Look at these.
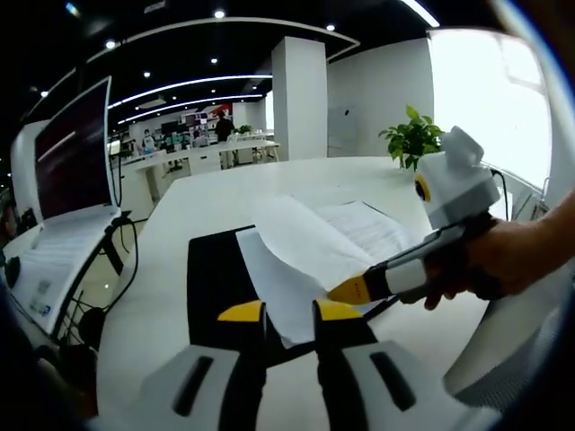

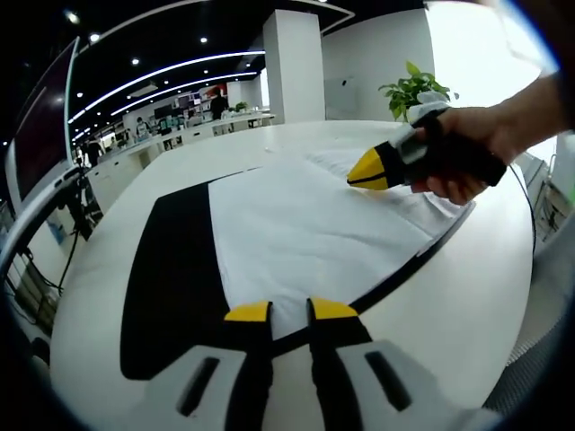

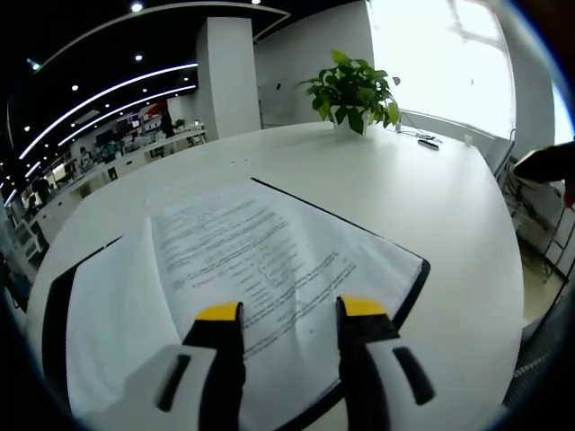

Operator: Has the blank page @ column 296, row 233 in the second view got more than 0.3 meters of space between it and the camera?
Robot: no
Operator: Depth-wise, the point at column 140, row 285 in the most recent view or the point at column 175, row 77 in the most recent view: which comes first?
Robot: the point at column 140, row 285 in the most recent view
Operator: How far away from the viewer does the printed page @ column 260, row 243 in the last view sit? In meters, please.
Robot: 0.17 meters
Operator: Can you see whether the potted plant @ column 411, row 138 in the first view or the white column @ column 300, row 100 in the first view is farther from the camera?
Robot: the white column
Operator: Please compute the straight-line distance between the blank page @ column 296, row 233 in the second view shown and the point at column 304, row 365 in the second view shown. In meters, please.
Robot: 0.12 meters
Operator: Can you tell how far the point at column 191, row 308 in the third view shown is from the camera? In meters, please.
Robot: 0.12 meters
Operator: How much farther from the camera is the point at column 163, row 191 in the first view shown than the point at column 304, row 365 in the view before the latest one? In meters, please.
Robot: 2.73 meters
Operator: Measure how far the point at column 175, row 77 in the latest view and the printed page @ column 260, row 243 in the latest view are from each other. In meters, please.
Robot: 6.90 meters
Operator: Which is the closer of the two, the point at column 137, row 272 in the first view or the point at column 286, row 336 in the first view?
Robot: the point at column 286, row 336 in the first view
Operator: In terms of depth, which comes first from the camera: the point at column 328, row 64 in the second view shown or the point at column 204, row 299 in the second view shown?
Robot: the point at column 204, row 299 in the second view shown
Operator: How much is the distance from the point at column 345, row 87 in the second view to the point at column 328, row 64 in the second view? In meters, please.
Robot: 0.78 meters
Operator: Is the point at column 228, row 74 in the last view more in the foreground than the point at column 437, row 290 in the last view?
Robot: no
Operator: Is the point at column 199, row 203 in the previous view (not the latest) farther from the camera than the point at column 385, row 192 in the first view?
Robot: no
